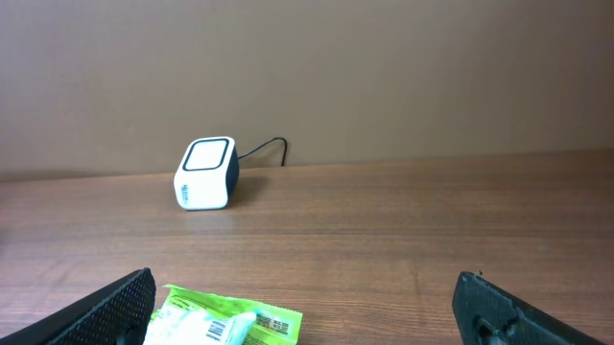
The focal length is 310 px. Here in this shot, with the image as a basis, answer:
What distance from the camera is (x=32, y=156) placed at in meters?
0.715

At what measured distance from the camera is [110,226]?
1.638ft

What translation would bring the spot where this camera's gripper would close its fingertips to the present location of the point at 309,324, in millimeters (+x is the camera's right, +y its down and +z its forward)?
(5, 112, 202)

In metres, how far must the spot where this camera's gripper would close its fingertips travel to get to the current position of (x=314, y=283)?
0.264

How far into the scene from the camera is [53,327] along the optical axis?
60mm

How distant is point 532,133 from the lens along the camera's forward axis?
561 mm

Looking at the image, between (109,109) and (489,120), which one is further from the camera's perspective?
(109,109)

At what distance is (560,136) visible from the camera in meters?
0.558

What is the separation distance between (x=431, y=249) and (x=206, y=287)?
0.266 metres

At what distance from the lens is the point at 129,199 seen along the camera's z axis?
582 mm

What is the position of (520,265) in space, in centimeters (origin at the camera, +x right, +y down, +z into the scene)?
(23.3, 10.2, 33.2)

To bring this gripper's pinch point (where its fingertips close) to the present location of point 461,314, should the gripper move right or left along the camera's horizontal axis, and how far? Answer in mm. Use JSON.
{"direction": "right", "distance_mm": 46}

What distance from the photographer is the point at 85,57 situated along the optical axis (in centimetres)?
59.5

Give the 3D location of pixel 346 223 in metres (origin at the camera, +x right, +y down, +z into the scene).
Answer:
(0.059, 0.073, 0.435)

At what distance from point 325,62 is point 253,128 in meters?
0.189

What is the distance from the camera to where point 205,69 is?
579 millimetres

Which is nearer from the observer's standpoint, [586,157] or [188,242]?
[188,242]

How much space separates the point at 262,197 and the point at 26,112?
22.47 inches

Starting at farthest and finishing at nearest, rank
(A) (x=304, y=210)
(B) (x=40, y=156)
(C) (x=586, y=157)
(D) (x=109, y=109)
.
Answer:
(B) (x=40, y=156) > (D) (x=109, y=109) > (C) (x=586, y=157) > (A) (x=304, y=210)

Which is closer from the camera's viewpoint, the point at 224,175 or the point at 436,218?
the point at 436,218

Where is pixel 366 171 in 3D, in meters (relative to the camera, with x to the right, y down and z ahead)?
(0.115, -0.001, 0.578)

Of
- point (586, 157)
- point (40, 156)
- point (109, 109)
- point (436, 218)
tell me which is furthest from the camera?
point (40, 156)

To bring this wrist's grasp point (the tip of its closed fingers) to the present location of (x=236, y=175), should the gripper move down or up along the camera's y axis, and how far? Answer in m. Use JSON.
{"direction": "up", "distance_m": 0.027}

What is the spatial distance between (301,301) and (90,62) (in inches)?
23.84

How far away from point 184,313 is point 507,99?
0.588 meters

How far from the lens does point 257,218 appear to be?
47.3cm

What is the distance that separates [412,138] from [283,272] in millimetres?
371
